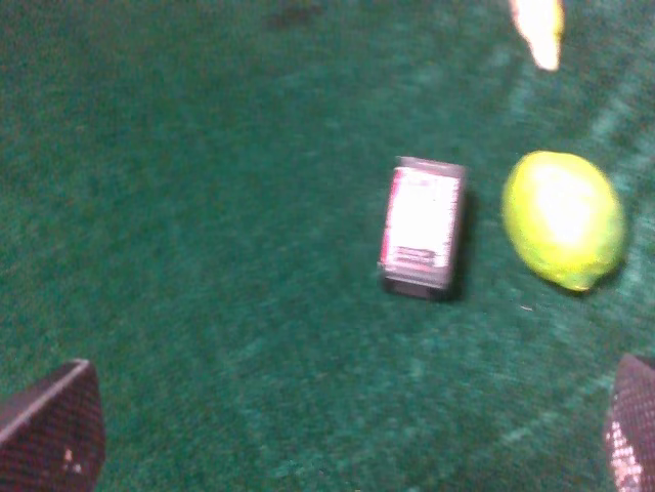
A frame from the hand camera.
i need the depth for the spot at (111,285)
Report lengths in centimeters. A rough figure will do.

39 centimeters.

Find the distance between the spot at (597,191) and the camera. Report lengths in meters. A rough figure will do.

0.36 meters.

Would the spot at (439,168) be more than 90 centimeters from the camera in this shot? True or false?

False.

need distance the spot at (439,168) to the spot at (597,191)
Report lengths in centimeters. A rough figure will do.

9 centimeters.

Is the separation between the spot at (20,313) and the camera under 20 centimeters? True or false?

False.

